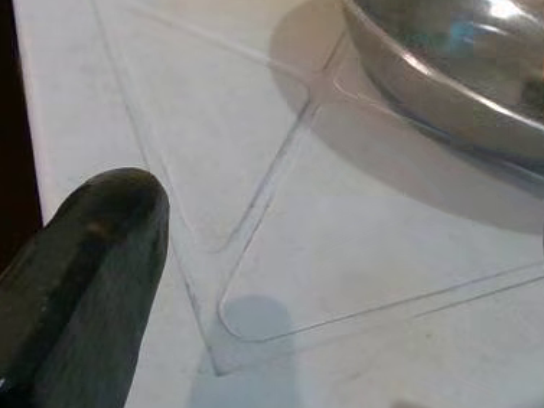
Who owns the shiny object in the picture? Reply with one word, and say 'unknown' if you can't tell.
Unknown
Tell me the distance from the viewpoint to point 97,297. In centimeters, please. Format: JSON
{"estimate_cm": 7.1}
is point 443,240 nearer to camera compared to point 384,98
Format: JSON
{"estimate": true}
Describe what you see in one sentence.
A dark gripper finger reaches in from the left over a whitish surface marked with lines, and part of a shiny, rounded metal object is at the top right.
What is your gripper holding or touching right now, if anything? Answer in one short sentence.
I don't see it holding anything.
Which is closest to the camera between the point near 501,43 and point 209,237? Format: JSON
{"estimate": "point 209,237"}
